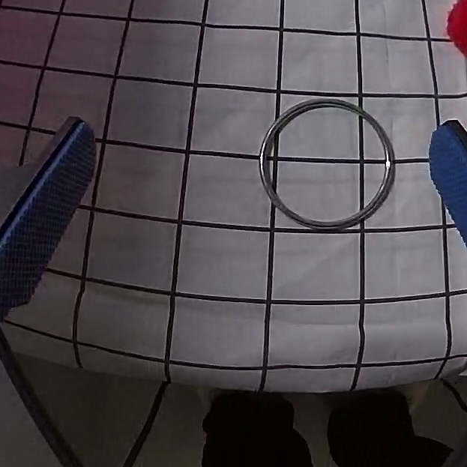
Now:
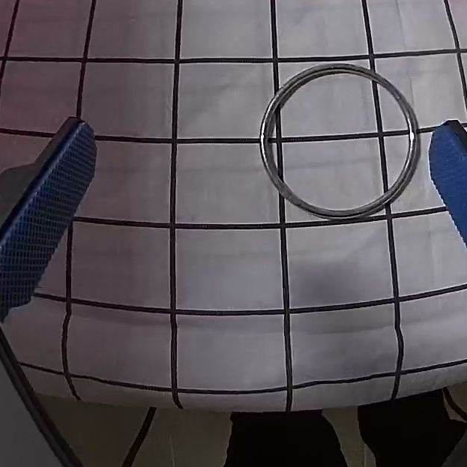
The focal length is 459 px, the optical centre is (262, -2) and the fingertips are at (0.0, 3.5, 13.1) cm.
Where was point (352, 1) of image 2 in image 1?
[349, 46]
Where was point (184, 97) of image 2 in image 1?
[199, 115]
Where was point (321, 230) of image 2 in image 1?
[304, 237]
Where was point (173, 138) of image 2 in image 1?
[186, 149]
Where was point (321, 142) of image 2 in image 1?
[311, 163]
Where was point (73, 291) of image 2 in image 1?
[89, 271]
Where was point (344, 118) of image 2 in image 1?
[332, 145]
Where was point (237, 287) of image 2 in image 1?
[229, 278]
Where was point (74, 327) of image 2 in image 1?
[86, 302]
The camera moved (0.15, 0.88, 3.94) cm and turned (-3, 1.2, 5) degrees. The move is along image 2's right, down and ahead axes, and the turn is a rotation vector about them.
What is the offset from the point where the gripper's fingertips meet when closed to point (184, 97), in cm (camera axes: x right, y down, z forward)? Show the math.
In image 1: (199, 115)
Lens distortion: small
With the camera's turn undone = (199, 115) rotated by (3, -1.2, -5) degrees = (199, 95)
Shift in x = 199 - 184 = 15 px
Pixels from centre = 199 - 262 = -63 px
Depth = (focal length · move right - pixels from centre · move ahead) / shift = (459 · 0.15 - (-63) · 3.94) / 15 = (68.85 - (-248.22)) / 15 = 317.07 / 15 = 21.1 cm
Right of the camera ≈ -3.7 cm
Down from the camera ≈ 4.7 cm
From the fingertips = (right, down, depth) - fingertips = (-3.7, 4.7, 21.1) - (0.0, 3.5, 13.1) = (-3.7, 1.2, 8.0) cm
Would the fingertips close on that exact spot? no
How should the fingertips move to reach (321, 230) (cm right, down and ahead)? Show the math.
In image 1: (304, 237)
Lens distortion: too large to triangulate
Depth by eye ≈ 17.6 cm
Right of the camera ≈ 2.5 cm
Down from the camera ≈ 9.9 cm
From the fingertips = (right, down, depth) - fingertips = (2.5, 9.9, 17.6) - (0.0, 3.5, 13.1) = (2.5, 6.4, 4.5) cm
Would the fingertips close on that exact spot? no
